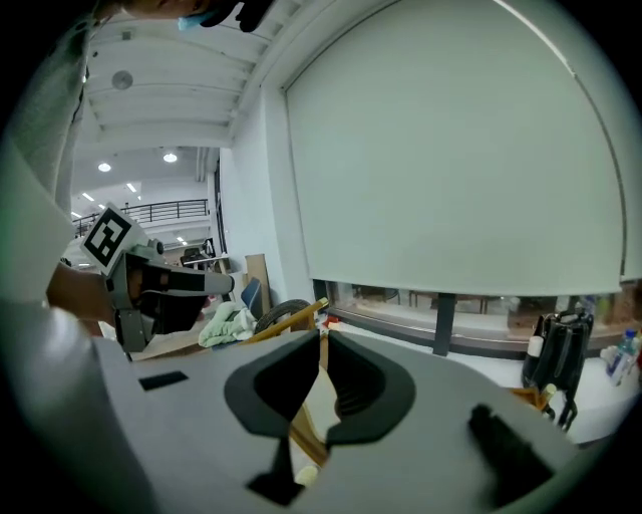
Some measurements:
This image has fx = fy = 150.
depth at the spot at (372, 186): 681 millimeters.
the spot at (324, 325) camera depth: 1095 millimeters.
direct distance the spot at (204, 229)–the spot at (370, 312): 7512 millimeters.
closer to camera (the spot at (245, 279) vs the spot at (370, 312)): The spot at (370, 312).
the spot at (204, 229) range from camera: 5691 millimeters.
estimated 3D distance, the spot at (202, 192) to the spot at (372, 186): 7883 millimeters.
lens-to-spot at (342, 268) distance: 922 millimeters.
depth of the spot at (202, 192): 5440 millimeters.
